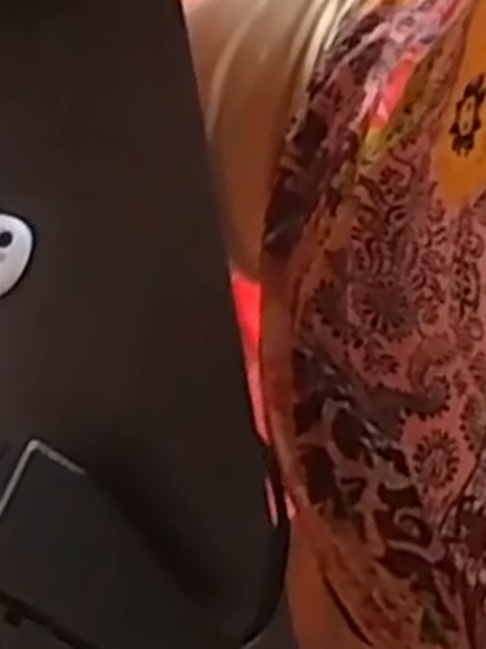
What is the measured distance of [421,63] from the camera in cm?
36.5

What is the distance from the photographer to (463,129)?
0.991 ft

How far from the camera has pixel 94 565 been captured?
24.3 cm

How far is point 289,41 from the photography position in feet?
1.767

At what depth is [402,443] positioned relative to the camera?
1.177ft

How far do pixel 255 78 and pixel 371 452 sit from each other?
0.782ft

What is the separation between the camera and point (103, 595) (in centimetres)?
24.4

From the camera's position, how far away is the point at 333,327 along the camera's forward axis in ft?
1.269

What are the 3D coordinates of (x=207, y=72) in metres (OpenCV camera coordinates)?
(-0.018, -0.129, 0.569)

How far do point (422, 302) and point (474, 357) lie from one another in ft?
0.121

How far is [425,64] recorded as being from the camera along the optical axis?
0.361 meters

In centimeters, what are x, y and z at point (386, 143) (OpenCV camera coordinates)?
(4.7, -6.0, 36.8)

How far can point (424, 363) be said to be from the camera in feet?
1.139

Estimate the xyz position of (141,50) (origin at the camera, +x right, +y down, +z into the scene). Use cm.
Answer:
(-3.6, -9.8, 39.9)
